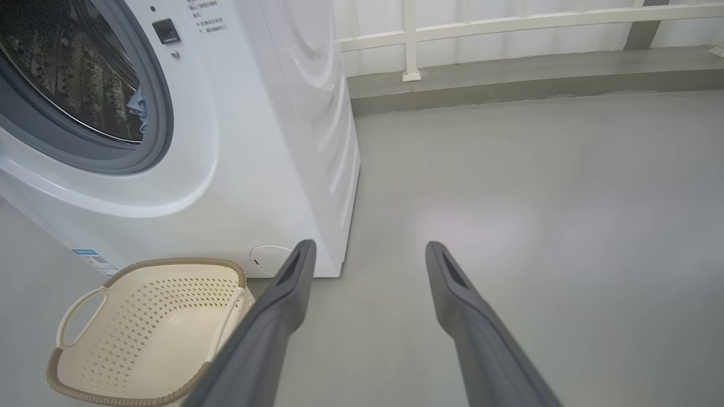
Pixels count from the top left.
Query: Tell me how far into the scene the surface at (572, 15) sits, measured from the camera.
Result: 883mm
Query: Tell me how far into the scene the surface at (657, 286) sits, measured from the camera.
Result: 421mm
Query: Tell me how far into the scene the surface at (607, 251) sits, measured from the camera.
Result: 483mm
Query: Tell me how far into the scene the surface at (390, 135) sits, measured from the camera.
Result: 943mm
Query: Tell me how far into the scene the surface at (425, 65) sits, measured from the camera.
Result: 1127mm
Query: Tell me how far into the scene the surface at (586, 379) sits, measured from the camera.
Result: 351mm
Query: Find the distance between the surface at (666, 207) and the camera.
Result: 530mm
